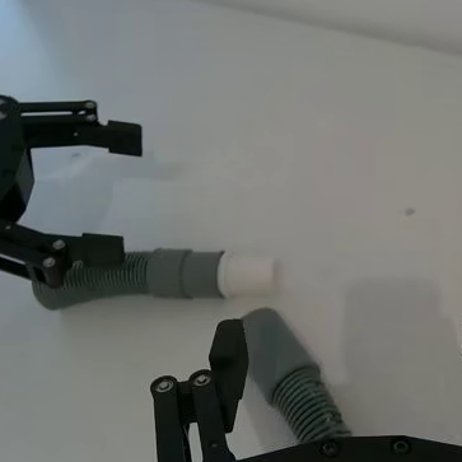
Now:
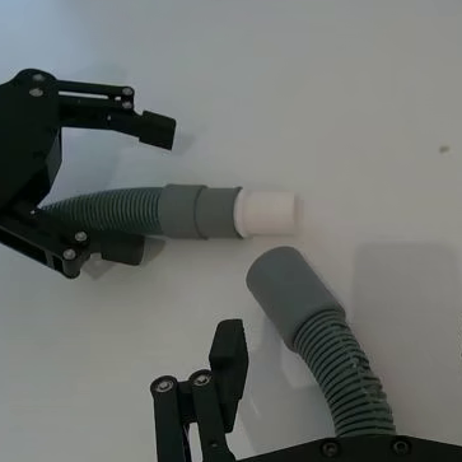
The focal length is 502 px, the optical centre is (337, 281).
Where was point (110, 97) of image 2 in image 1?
moved
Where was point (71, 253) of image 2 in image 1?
moved
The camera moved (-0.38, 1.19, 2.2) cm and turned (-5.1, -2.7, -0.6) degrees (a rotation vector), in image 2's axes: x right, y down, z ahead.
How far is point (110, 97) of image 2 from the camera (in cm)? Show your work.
Match in image 1: it moved, so can't triangulate
Depth ~ 24.3 cm
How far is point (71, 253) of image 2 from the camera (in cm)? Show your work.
Match in image 1: it moved, so can't triangulate
Depth ~ 20.7 cm
